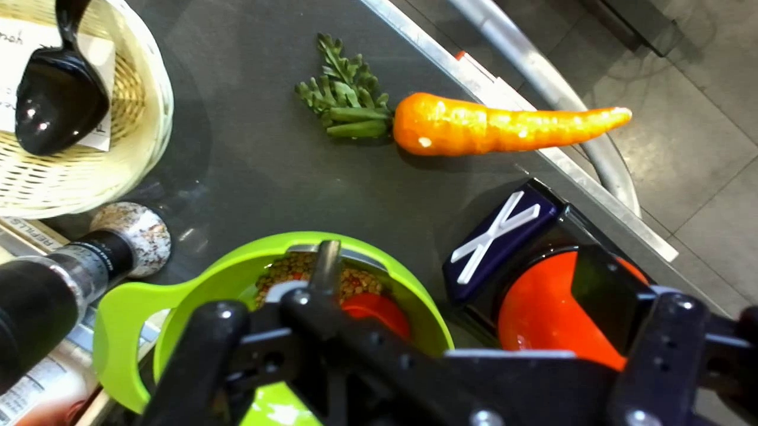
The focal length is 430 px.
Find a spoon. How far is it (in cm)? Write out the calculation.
Position in the image: (58, 106)
Endpoints: (22, 78), (100, 78)
Apparent span = 100 - 22 = 78 px
Physical span ≈ 4.8 cm
Distance from the camera = focal length × physical span / apparent span = 430 × 4.8 / 78 = 26.5 cm
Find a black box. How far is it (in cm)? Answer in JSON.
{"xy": [503, 236], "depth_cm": 27.8}
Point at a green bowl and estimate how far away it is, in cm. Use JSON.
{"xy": [410, 283], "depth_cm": 25.6}
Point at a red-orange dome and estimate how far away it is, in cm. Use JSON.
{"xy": [545, 307], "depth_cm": 23.1}
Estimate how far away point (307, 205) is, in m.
0.335
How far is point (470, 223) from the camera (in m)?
0.332
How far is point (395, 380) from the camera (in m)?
0.080
